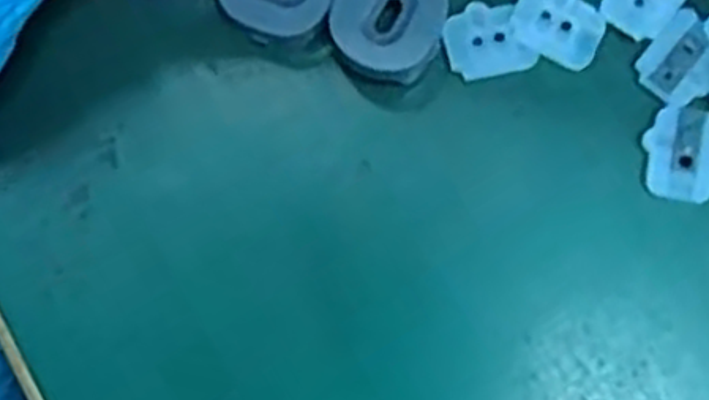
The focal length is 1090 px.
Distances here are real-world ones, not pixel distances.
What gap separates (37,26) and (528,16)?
0.119m

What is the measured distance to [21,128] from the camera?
0.262 m

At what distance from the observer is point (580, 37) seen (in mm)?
255

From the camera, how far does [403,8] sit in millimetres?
248

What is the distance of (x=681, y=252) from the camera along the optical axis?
0.360 m

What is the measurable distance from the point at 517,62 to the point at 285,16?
56mm

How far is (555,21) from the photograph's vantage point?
254 millimetres

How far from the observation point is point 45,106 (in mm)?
263

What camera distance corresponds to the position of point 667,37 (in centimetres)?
25.3

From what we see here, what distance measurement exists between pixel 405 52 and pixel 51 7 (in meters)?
0.089

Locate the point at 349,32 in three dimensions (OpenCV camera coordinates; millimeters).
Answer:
(-1, -38, 245)

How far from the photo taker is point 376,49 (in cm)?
24.3

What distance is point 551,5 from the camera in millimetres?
253

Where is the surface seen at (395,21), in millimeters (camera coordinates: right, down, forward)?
(9, -41, 248)

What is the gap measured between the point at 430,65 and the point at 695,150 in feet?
0.215

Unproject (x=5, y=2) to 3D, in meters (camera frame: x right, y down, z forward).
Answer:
(-0.071, -0.040, 0.225)

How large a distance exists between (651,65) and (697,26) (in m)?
0.015
